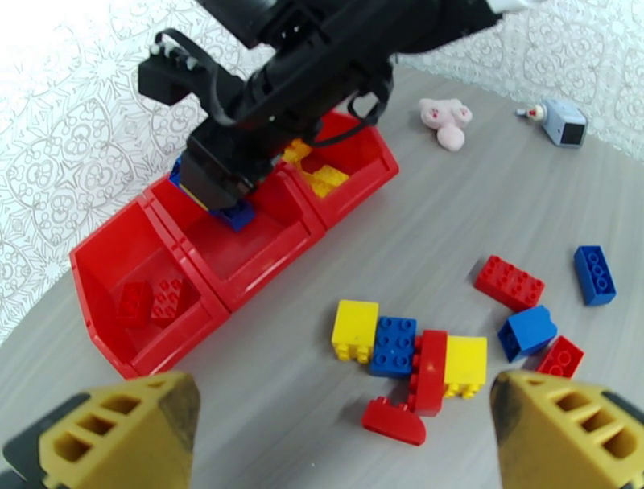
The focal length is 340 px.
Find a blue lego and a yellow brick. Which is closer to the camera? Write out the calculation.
Blue lego: at (526, 333), depth ≈ 22.7 cm
Yellow brick: at (357, 316), depth ≈ 26.3 cm
Depths: 22.7 < 26.3
Answer: blue lego
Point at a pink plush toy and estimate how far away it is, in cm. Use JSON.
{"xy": [447, 117], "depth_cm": 44.0}
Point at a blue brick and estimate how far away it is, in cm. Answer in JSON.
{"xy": [591, 267], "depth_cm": 26.7}
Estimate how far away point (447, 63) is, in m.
0.65
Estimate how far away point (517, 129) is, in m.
0.47
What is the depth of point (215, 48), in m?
0.45
